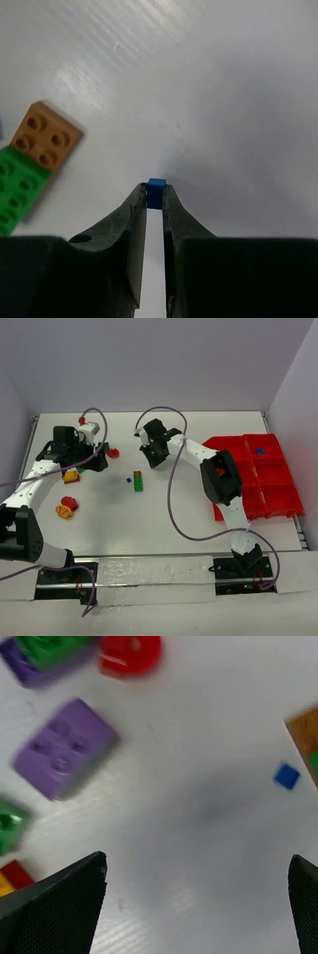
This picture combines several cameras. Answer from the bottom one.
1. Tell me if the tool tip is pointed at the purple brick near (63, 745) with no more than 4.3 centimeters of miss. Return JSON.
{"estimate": false}
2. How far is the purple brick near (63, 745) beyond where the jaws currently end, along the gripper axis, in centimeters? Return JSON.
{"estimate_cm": 8.9}
